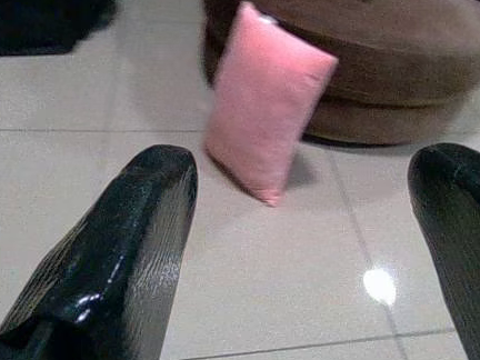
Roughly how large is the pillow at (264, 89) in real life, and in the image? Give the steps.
Actual size ~ 33.3 cm
Endpoints: (230, 172), (288, 33)
Size in the image = sqrt((288 - 230)**2 + (172 - 33)**2) = 151 px
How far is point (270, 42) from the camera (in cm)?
89.5
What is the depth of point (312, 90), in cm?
86.9
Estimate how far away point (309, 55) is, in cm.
86.6
